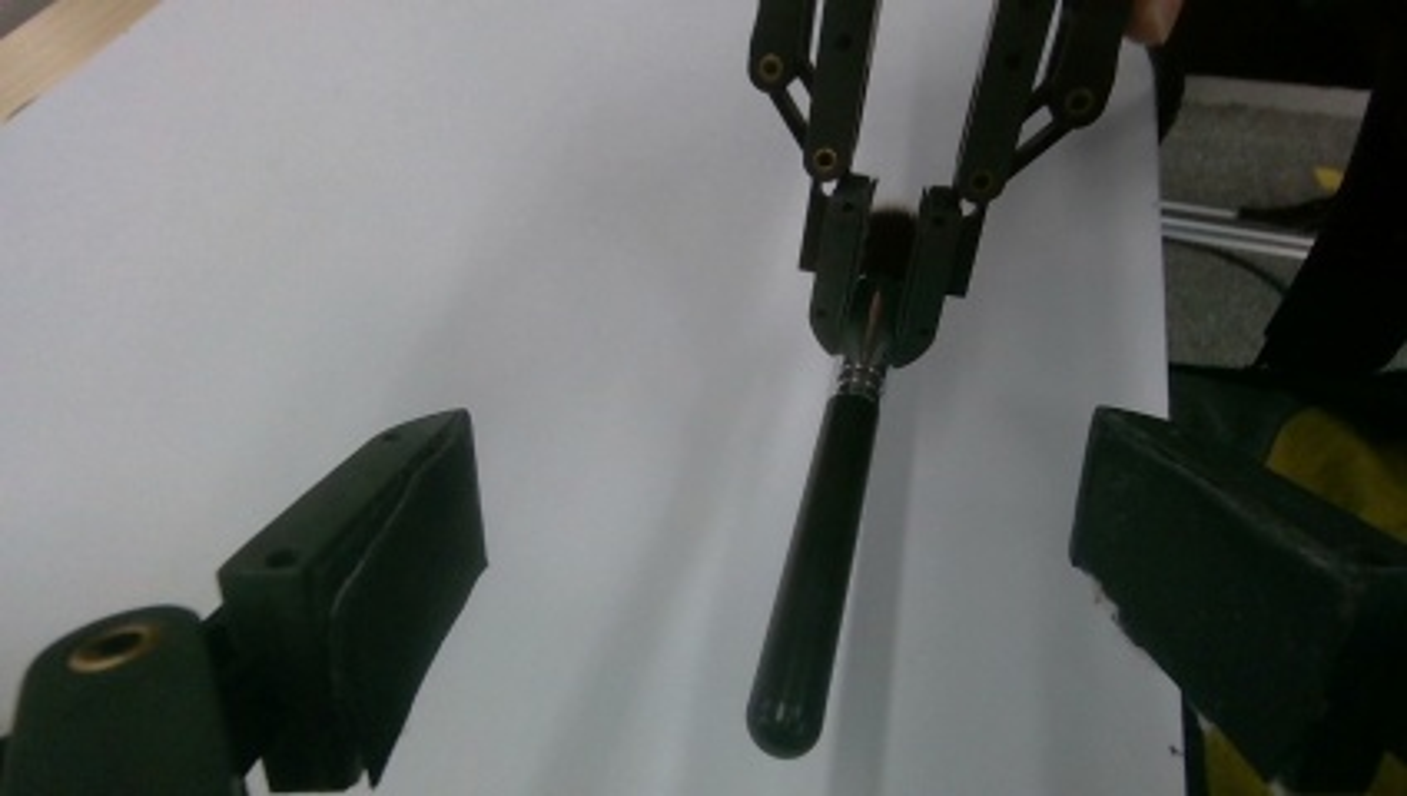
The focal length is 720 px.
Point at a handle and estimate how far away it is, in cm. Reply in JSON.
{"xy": [824, 532], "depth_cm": 12.9}
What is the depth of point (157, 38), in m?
0.36
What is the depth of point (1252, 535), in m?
0.07
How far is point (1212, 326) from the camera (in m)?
1.05
